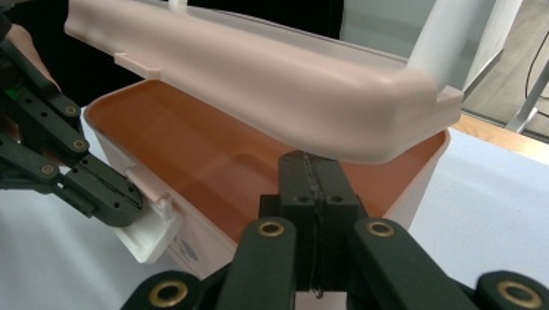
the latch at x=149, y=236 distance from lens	17.1 centimeters
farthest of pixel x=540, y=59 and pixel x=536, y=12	Pixel x=536, y=12
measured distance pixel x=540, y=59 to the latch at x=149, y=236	262.3 centimeters
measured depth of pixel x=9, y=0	13.1 centimeters
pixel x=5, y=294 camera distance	26.0 centimeters
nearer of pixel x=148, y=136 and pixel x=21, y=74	Pixel x=21, y=74
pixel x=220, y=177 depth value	35.3 centimeters
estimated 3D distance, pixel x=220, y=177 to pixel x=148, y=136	9.5 centimeters
